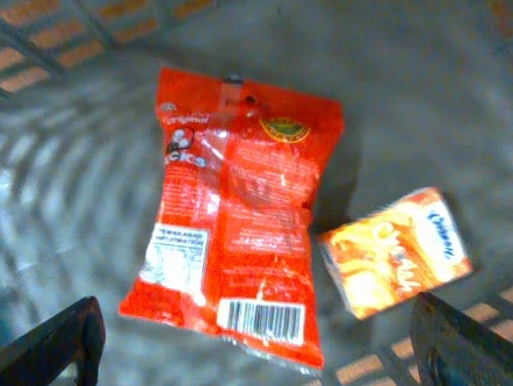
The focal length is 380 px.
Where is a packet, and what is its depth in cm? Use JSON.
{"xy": [252, 133], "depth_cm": 20.6}
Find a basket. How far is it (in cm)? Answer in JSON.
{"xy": [471, 61], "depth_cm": 24.2}
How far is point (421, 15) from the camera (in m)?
0.243
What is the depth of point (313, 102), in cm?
23.2
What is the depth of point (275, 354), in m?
0.185
